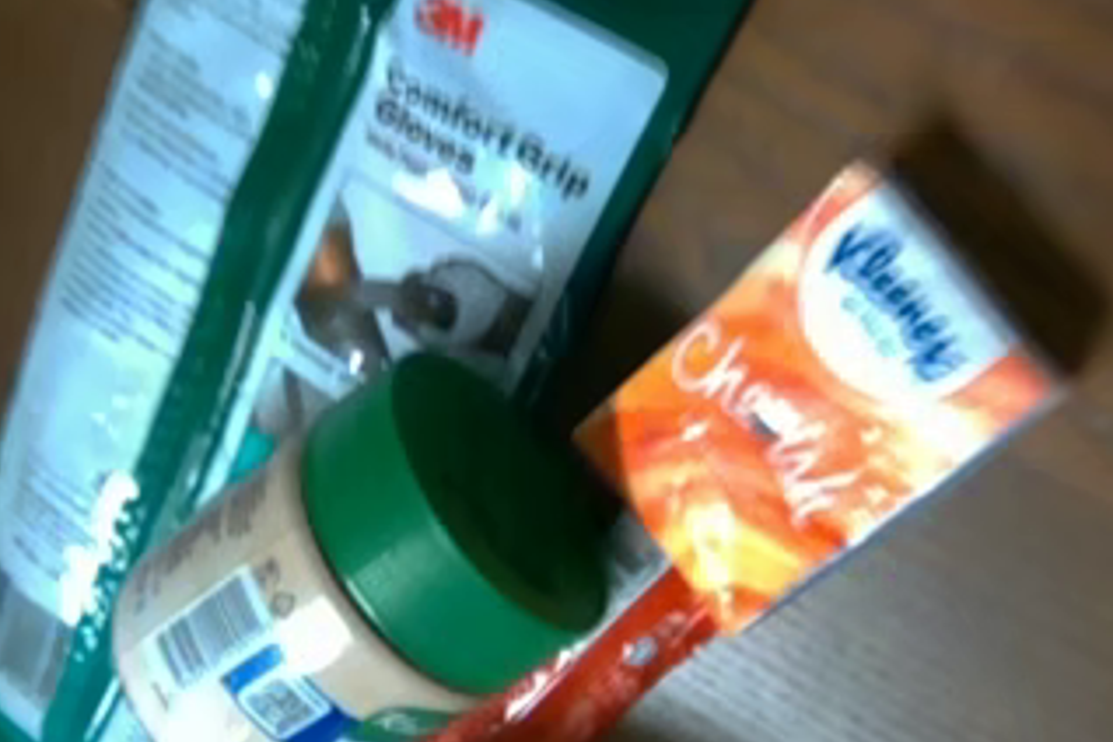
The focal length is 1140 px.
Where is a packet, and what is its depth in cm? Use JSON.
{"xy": [852, 379], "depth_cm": 19.6}
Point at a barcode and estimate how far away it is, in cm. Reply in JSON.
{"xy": [19, 631], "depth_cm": 32.2}
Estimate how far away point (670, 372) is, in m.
0.212
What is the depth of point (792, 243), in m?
0.199
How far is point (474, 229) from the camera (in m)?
0.241
